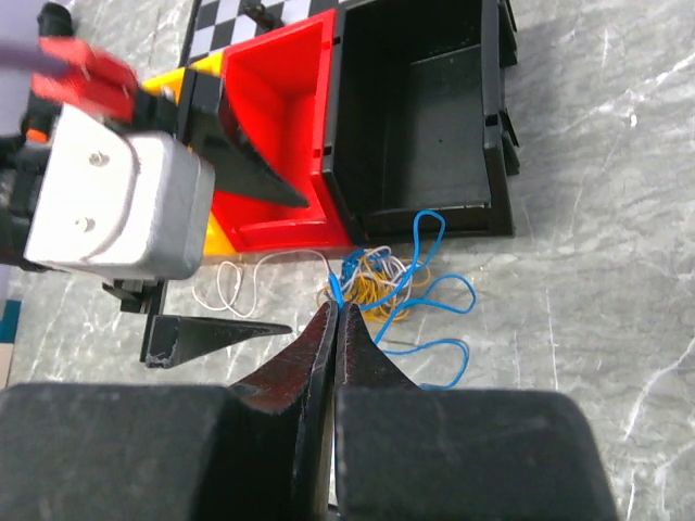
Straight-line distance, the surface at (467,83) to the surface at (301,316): 23.9 centimetres.
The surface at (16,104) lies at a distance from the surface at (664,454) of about 98.3 centimetres.
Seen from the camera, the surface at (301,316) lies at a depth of 37.8 centimetres.
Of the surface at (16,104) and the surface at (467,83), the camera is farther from the surface at (16,104).
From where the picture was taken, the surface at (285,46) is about 36.0 centimetres away.
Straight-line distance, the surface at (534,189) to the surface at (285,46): 23.6 centimetres.
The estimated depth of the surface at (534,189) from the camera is 30.1 centimetres.
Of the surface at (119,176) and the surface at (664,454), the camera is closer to the surface at (119,176).
